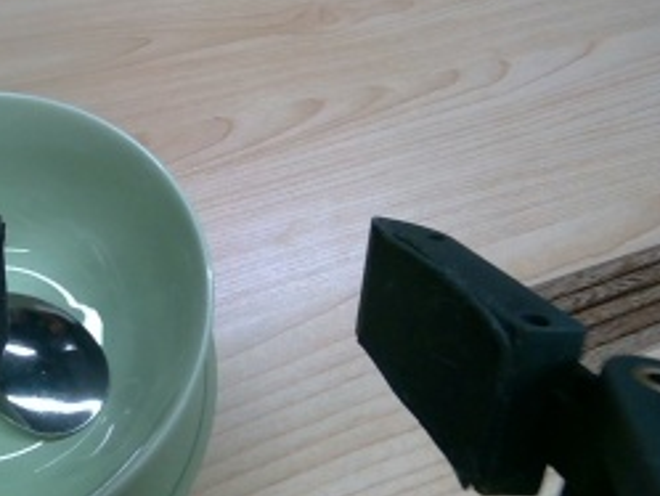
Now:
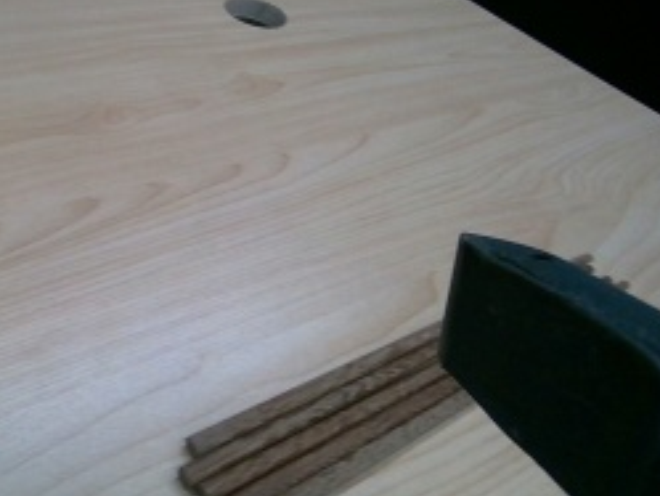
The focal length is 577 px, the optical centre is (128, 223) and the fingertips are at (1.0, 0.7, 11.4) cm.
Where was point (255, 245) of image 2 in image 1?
[477, 153]
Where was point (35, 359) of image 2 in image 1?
[284, 244]
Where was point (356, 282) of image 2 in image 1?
[582, 196]
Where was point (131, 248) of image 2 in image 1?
[358, 149]
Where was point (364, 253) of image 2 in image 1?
[590, 167]
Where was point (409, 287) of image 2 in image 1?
[639, 205]
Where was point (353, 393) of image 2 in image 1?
[584, 300]
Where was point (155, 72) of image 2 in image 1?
out of view
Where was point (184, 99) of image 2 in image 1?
out of view
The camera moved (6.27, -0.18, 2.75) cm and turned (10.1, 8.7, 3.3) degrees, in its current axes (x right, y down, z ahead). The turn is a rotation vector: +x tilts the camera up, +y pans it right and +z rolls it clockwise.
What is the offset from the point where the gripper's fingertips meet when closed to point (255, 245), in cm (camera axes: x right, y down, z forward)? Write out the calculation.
Same point in image 1: (477, 153)
Lens distortion: small
With the camera's turn undone = (477, 153) rotated by (-10.1, -8.7, -3.3) degrees = (363, 241)
Shift in x = 363 - 255 = 108 px
Pixels from centre = 363 - 128 = 235 px
Depth = (focal length · move right - pixels from centre · move ahead) / shift = (577 · 6.27 - 235 · 2.75) / 108 = (3617.79 - 646.25) / 108 = 2971.54 / 108 = 27.5 cm
Right of the camera = (x - centre x) · depth / focal length = (255 - 128) · 27.5 / 577 = 6.1 cm
Down from the camera = (y - centre y) · depth / focal length = (245 - 223) · 27.5 / 577 = 1.0 cm
From the fingertips = (right, down, depth) - fingertips = (6.1, 1.0, 27.5) - (1.0, 0.7, 11.4) = (5.1, 0.3, 16.1) cm
Would closing now pinch that exact spot? no
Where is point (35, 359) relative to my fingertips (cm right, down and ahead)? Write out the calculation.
Same point in image 1: (284, 244)
Lens distortion: small
With the camera's turn undone = (284, 244) rotated by (-10.1, -8.7, -3.3) degrees = (199, 339)
Shift in x = 199 - 35 = 164 px
Pixels from centre = 199 - 128 = 71 px
Depth = (focal length · move right - pixels from centre · move ahead) / shift = (577 · 6.27 - 71 · 2.75) / 164 = (3617.79 - 195.25) / 164 = 3422.54 / 164 = 20.9 cm
Right of the camera = (x - centre x) · depth / focal length = (35 - 128) · 20.9 / 577 = -3.4 cm
Down from the camera = (y - centre y) · depth / focal length = (359 - 223) · 20.9 / 577 = 4.9 cm
From the fingertips = (right, down, depth) - fingertips = (-3.4, 4.9, 20.9) - (1.0, 0.7, 11.4) = (-4.4, 4.2, 9.5) cm
Would closing now pinch that exact spot? no
